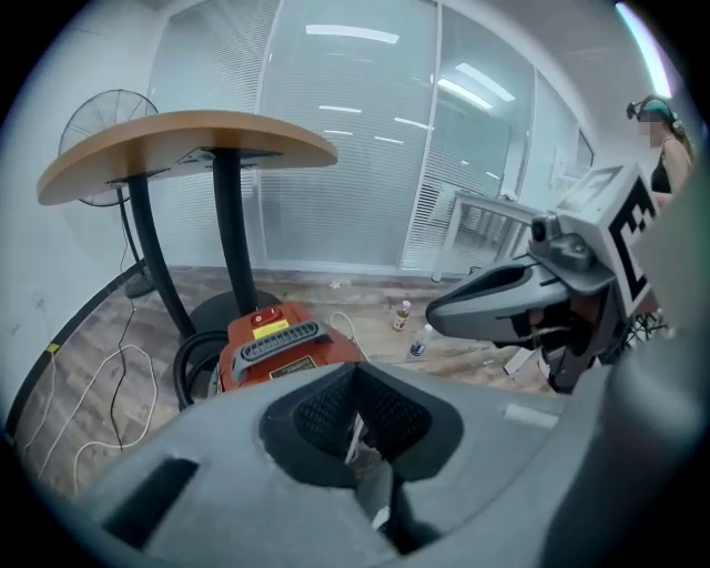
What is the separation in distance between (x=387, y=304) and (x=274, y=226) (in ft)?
3.113

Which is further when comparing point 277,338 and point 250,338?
point 250,338

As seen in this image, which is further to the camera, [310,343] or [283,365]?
[310,343]

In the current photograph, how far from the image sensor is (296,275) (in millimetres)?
1213

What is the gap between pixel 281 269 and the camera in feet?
4.115

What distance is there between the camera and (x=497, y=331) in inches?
3.50

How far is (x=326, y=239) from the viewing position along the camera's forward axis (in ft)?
3.916

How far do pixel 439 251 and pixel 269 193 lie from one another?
4.537 ft

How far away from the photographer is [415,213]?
1.144 m

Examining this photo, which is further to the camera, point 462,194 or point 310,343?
point 462,194

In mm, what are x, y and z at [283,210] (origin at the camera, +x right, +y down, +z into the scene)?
(-490, -477, 1045)

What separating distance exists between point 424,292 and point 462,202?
0.726m

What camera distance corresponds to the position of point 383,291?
1.167m

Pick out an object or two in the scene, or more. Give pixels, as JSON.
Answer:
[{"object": "dust bag", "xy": [367, 456]}, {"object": "round wooden table", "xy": [189, 150]}, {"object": "fan", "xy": [105, 117]}]

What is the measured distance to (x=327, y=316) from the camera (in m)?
0.896

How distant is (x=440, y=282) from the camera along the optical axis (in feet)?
4.547

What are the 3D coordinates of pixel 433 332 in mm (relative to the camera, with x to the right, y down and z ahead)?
(440, 297, 872)

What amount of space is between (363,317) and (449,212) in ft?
3.431
